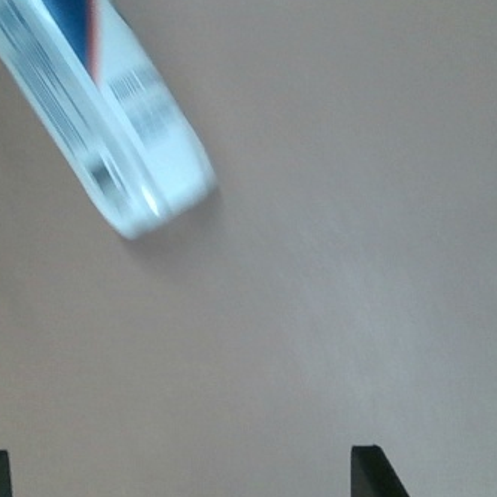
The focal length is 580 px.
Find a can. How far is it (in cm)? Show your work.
Position in the image: (60, 58)
Opposite edges: (12, 73), (114, 8)
Apparent size = √((114 − 12)² + (73 − 8)²) = 121 px
True size ≈ 7.3 cm
Distance from the camera = focal length × true size / apparent size = 580 × 7.3 / 121 = 35.0 cm
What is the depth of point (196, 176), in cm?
36.7
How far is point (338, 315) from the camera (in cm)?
40.6
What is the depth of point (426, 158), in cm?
38.3
